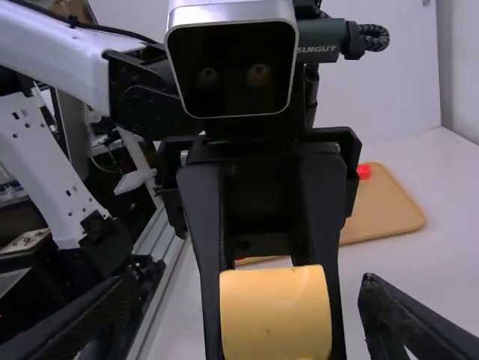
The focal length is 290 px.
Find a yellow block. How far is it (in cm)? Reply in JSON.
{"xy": [275, 309], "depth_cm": 8.5}
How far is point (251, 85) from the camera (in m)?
0.11
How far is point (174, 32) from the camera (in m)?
0.09
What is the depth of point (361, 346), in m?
0.35
